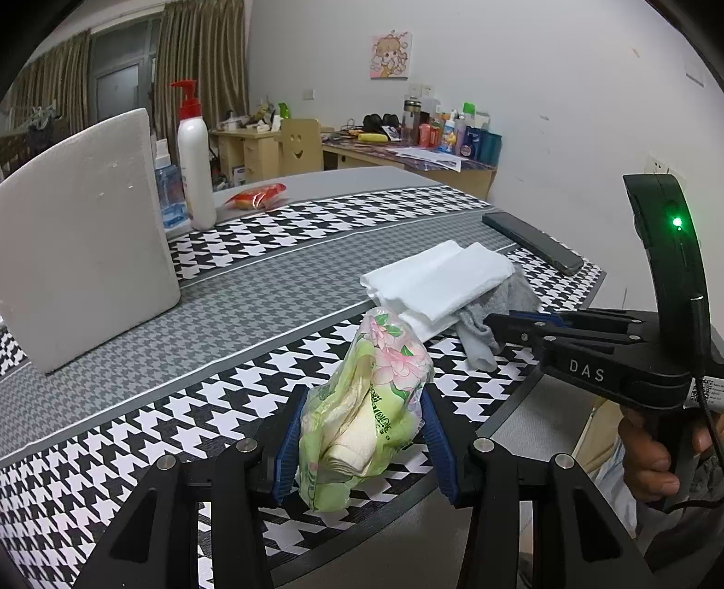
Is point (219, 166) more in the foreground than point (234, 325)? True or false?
False
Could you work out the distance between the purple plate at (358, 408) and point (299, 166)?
I don't see any purple plate in this image.
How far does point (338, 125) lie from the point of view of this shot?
172.1 cm
